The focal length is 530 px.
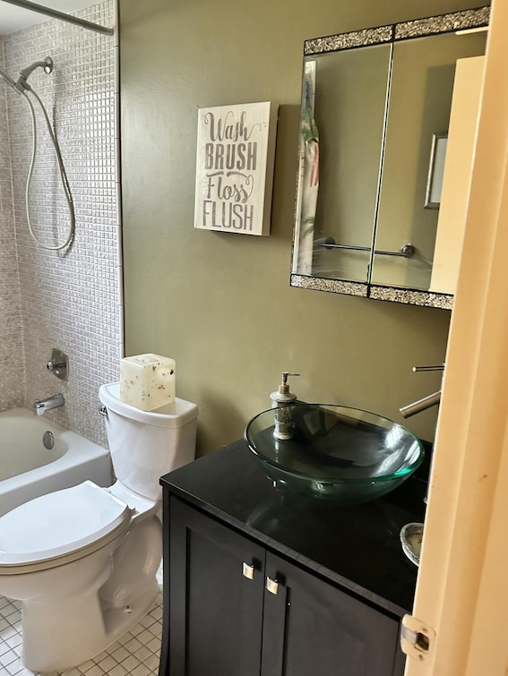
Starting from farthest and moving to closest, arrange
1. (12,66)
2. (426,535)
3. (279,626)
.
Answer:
(12,66)
(279,626)
(426,535)

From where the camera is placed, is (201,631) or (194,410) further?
(194,410)

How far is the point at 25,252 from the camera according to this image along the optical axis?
8.71ft

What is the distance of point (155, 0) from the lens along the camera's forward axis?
1.81m

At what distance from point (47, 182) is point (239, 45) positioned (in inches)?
48.7

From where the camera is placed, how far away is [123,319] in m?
2.20

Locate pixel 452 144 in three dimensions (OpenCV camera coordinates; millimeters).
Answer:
(448, -437, 1198)

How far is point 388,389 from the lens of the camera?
1.46m

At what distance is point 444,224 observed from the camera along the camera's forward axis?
1238 millimetres

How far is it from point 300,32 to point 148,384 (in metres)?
1.19

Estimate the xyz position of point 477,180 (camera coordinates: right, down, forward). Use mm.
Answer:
(194, -137, 460)

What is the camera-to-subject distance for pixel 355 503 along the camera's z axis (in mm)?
1260

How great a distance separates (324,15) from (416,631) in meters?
1.44

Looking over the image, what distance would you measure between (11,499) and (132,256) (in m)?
1.08

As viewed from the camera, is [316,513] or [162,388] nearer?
[316,513]

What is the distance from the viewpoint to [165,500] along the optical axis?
1400 mm

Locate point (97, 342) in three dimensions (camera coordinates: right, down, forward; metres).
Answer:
(-0.70, 0.02, 2.35)

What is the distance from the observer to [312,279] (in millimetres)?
1501

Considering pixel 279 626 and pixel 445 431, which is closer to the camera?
pixel 445 431

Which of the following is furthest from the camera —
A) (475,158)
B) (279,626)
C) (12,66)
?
(12,66)

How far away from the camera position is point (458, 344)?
498mm

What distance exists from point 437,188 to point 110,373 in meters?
1.60

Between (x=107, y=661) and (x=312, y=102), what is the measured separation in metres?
1.91
